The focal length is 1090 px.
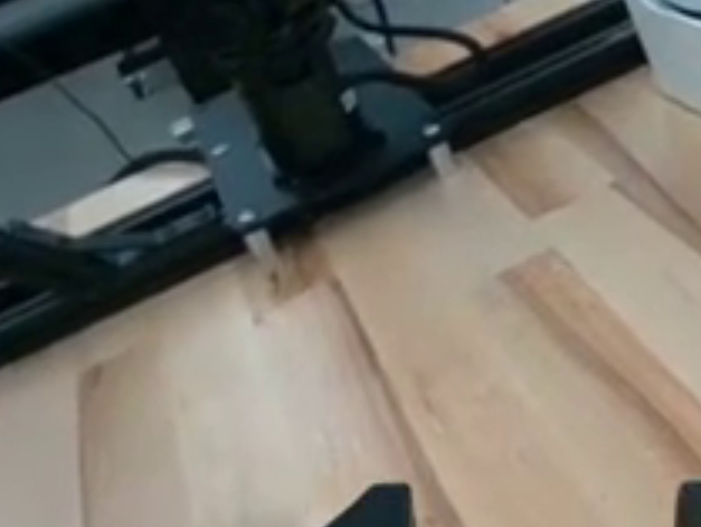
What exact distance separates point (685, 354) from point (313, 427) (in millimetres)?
151

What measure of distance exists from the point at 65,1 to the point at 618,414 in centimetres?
76.3

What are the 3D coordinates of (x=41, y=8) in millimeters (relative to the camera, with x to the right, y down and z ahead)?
(-268, -222, 1002)

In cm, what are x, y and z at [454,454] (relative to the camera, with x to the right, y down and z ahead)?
(3.9, 7.0, 39.5)

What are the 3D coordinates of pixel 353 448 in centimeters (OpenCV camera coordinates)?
(0.2, 7.2, 42.0)

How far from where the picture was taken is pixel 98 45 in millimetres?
1005

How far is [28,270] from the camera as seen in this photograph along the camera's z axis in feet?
1.888

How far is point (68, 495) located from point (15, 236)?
15.8 centimetres

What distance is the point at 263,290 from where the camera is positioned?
21.83 inches

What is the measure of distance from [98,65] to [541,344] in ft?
2.291

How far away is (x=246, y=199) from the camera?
23.32 inches

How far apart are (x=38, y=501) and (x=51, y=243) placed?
0.505ft

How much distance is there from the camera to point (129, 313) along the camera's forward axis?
23.22 inches

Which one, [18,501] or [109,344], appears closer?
[18,501]

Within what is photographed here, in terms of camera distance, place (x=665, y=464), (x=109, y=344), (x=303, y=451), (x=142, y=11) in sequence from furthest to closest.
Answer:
(x=142, y=11)
(x=109, y=344)
(x=303, y=451)
(x=665, y=464)

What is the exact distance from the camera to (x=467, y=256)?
0.508m

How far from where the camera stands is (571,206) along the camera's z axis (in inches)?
20.06

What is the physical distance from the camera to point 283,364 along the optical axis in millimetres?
491

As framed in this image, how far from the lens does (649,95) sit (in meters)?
0.572

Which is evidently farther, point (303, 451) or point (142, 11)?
point (142, 11)

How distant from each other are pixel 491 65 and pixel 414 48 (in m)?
0.088

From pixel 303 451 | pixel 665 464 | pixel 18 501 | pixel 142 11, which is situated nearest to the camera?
pixel 665 464
